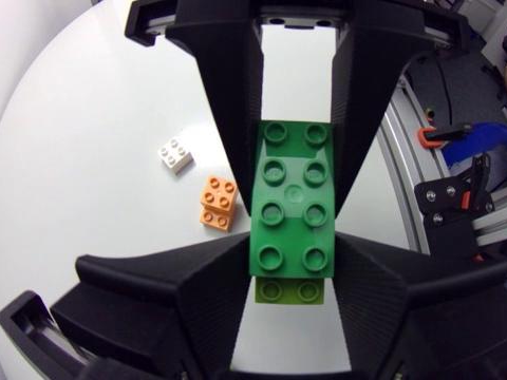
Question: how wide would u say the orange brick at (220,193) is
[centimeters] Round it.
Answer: roughly 3 centimeters

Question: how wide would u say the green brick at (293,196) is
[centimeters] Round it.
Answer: roughly 3 centimeters

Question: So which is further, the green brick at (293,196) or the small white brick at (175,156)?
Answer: My answer is the small white brick.

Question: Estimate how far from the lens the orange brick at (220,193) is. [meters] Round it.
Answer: It's 0.23 meters away.

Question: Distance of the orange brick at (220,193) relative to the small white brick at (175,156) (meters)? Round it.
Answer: Looks like 0.08 meters.

